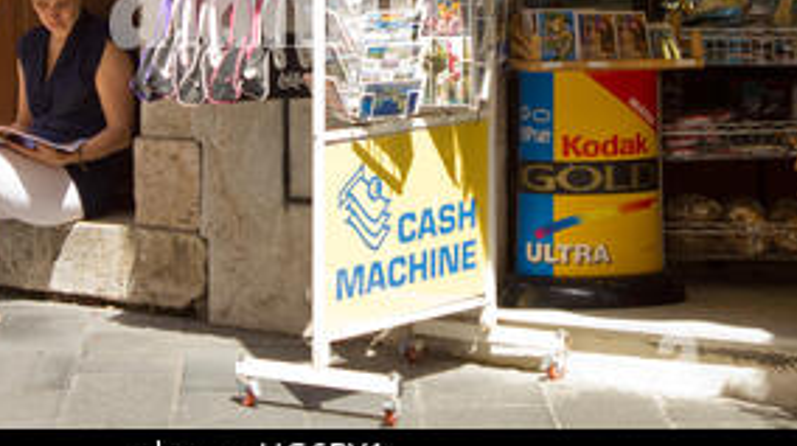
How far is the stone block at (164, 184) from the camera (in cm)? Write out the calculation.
Edges: (168, 139), (168, 229)
True size ≈ 31.0 cm
Apparent size = 229 - 139 = 90 px
Focal length ≈ 2140 px
Depth = focal length * true size / apparent size = 2140 * 31.0 / 90 = 737.1 cm
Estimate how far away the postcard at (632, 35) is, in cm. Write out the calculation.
Edges: (631, 10), (634, 60)
True size ≈ 15.9 cm
Apparent size = sqrt((634 - 631)^2 + (60 - 10)^2) = 50 px
Depth = focal length * true size / apparent size = 2140 * 15.9 / 50 = 680.5 cm
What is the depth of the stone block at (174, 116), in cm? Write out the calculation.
Edges: (140, 116), (200, 121)
True size ≈ 20.6 cm
Apparent size = sqrt((200 - 140)^2 + (121 - 116)^2) = 60 px
Depth = focal length * true size / apparent size = 2140 * 20.6 / 60 = 734.7 cm
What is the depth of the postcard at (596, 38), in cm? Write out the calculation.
Edges: (595, 10), (595, 61)
True size ≈ 16.1 cm
Apparent size = 61 - 10 = 51 px
Depth = focal length * true size / apparent size = 2140 * 16.1 / 51 = 675.6 cm
